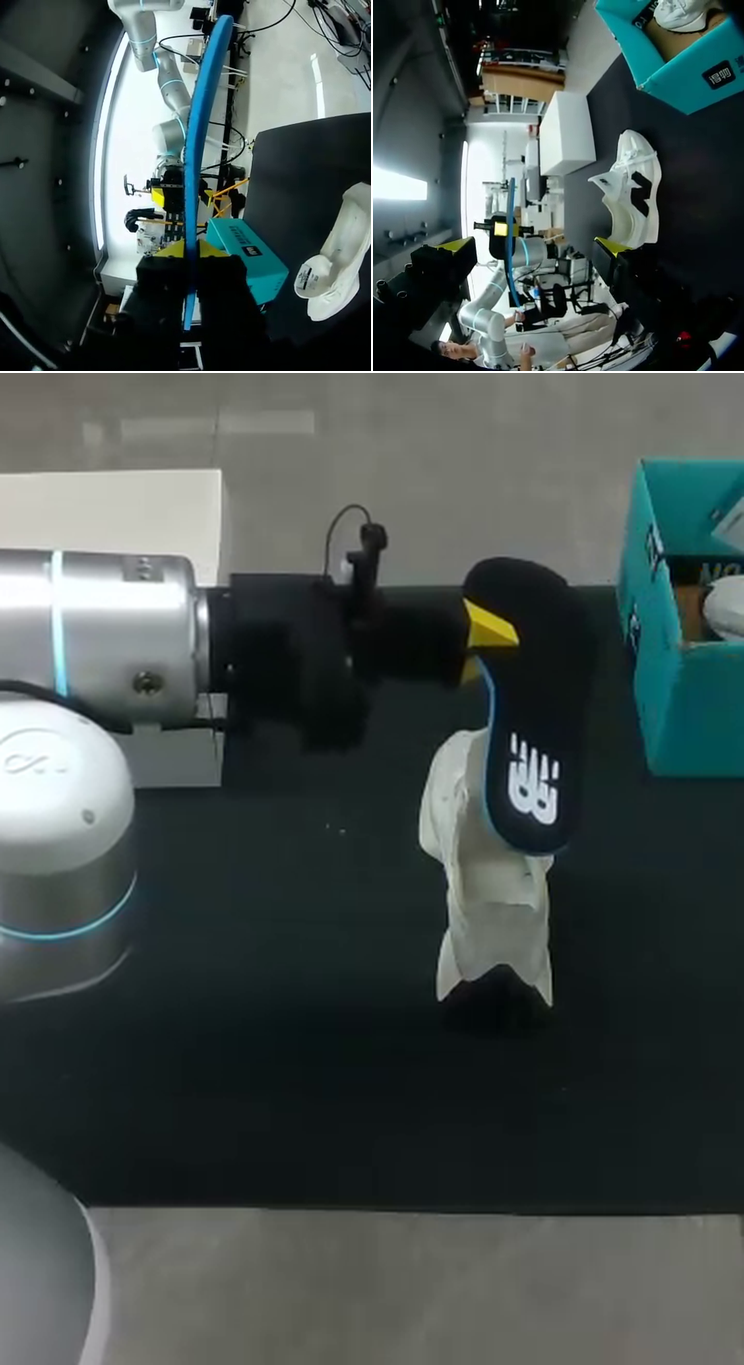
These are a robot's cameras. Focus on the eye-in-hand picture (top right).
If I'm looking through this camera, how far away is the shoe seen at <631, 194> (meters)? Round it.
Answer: 0.3 m
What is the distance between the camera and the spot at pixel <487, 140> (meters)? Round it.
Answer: 4.5 m
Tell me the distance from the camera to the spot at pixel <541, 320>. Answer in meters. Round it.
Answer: 1.8 m
